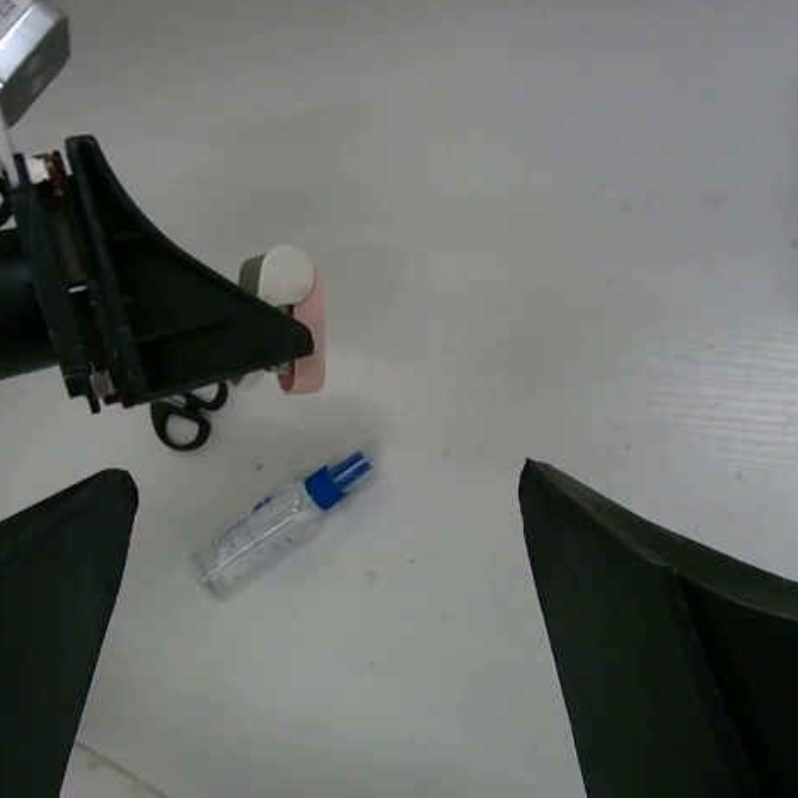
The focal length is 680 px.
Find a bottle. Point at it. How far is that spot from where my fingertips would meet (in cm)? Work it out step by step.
Where the fingertips would meet: pixel (325, 481), depth: about 14.9 cm
Bottle: pixel (283, 520), depth: about 38.7 cm
Ahead = object depth - fingertip depth = 38.7 - 14.9 = 23.8 cm
Right of the fingertips: about -3.2 cm
Down from the fingertips: about 5.4 cm
Total distance = sqrt(ahead^2 + right^2 + down^2) = sqrt(23.8^2 + (-3.2)^2 + 5.4^2) = 24.6 cm
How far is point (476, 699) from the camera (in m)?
0.34
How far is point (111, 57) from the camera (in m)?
0.67
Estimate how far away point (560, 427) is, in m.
0.36
